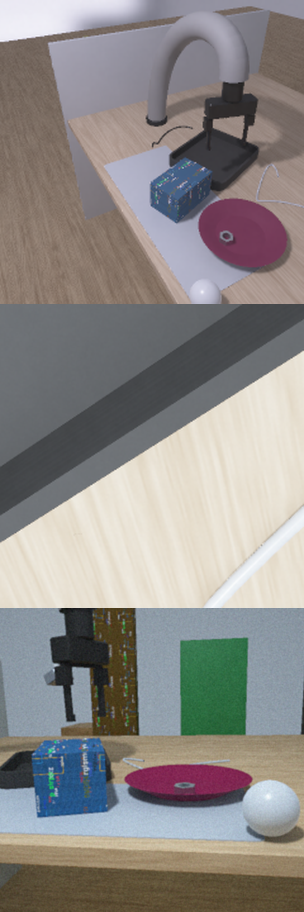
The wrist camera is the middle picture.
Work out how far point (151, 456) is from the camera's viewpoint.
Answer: 23.4 cm
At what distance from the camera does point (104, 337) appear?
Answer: 20.4 cm
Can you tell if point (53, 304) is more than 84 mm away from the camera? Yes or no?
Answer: Yes
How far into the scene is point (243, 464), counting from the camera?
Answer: 24.0 cm
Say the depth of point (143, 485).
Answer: 23.9 cm
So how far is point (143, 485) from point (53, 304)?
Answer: 7.5 cm
